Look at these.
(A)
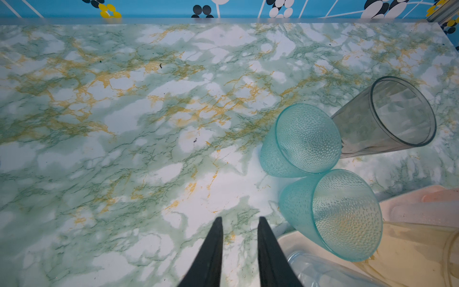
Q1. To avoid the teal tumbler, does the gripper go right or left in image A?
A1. left

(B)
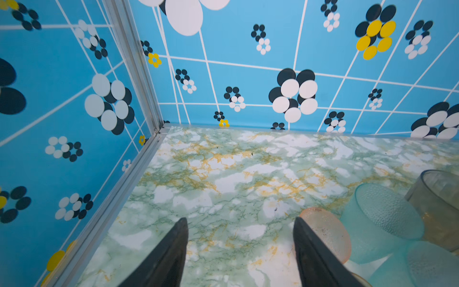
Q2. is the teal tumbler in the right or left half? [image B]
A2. right

